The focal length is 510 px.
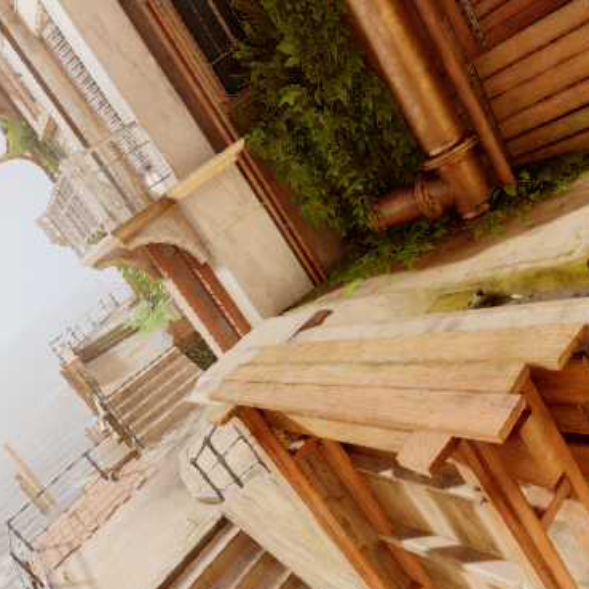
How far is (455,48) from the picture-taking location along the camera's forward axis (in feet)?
22.3

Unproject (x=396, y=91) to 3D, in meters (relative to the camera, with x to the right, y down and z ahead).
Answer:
(1.19, -2.39, 6.44)

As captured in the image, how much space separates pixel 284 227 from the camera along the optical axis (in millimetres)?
7801

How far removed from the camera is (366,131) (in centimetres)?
748

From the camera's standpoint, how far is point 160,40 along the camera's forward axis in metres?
7.21

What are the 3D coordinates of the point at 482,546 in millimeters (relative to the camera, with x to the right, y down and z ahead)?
(1212, 1649, 3323)

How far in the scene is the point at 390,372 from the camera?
96.8 inches

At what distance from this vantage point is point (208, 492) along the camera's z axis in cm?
868

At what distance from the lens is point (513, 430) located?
1833 millimetres

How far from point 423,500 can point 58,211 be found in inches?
311

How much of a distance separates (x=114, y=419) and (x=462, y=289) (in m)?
12.3

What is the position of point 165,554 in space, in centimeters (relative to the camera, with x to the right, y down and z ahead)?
(-217, 436, 806)

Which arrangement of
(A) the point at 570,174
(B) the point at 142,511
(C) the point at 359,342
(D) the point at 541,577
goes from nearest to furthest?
(D) the point at 541,577, (C) the point at 359,342, (A) the point at 570,174, (B) the point at 142,511

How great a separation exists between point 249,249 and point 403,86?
3.01 metres

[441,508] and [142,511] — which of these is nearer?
[441,508]

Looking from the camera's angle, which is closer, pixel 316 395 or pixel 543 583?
pixel 543 583

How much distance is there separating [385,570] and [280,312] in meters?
4.49

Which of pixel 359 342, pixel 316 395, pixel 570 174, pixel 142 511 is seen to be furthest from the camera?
pixel 142 511

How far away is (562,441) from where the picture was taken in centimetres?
221

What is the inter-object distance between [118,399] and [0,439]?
2648 inches

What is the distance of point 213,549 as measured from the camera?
25.5 feet

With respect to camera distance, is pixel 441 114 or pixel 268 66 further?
pixel 268 66

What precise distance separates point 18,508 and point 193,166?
41.0 m
